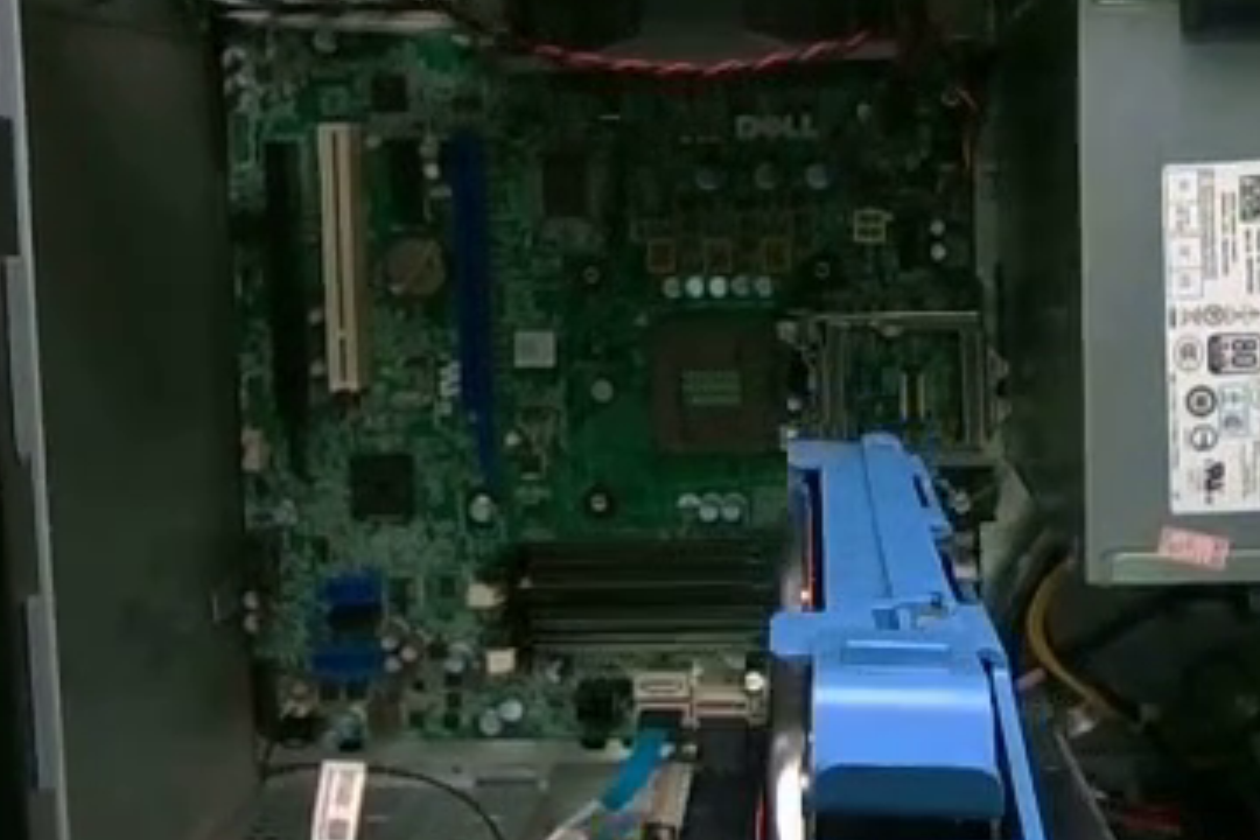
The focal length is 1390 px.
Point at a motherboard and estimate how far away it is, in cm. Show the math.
Pixel: (551, 299)
Edge pixels: (243, 387), (989, 377)
Size in pixels = √((989 - 243)² + (387 - 377)²) = 746 px
Actual size ≈ 24.5 cm
Distance from the camera = focal length · actual size / size in pixels = 1390 · 24.5 / 746 = 45.7 cm
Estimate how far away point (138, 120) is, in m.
0.381
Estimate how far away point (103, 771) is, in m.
0.345
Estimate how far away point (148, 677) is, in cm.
38.8
